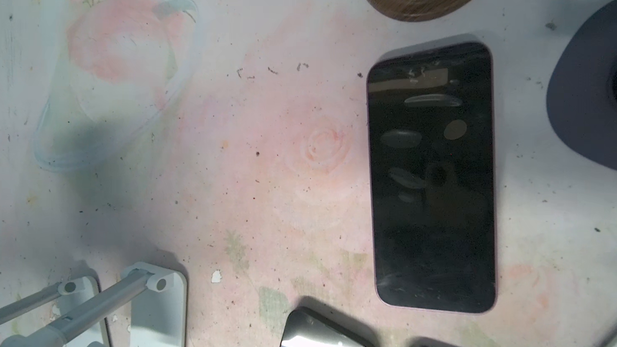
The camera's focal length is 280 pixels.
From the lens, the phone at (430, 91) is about 0.17 m away.
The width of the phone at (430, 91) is 0.07 m.
